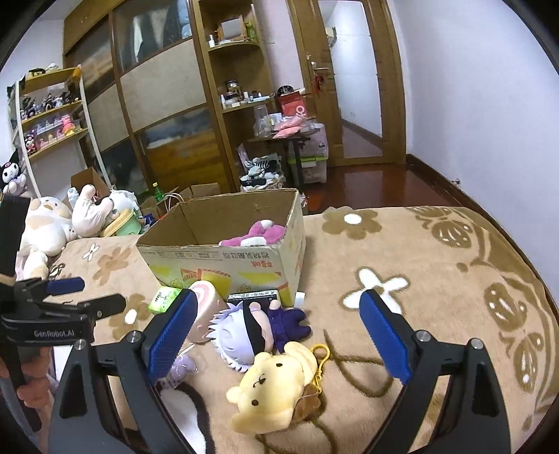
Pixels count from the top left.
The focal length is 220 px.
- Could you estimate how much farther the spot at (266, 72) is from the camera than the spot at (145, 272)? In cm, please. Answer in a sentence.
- Compared with the spot at (145, 272), the spot at (266, 72) is farther from the lens by 76.7 centimeters.
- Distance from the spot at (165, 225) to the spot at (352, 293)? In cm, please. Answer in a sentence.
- The spot at (352, 293) and the spot at (165, 225) are 33.5 centimeters apart.
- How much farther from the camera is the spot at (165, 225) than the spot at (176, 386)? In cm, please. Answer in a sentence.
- The distance from the camera to the spot at (165, 225) exceeds that to the spot at (176, 386) by 16.1 centimeters.
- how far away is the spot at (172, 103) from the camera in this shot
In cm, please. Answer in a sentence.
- From where the picture was taken, the spot at (172, 103) is about 108.7 centimeters away.
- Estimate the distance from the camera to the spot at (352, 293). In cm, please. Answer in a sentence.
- The z-distance from the camera to the spot at (352, 293) is 27.8 centimeters.
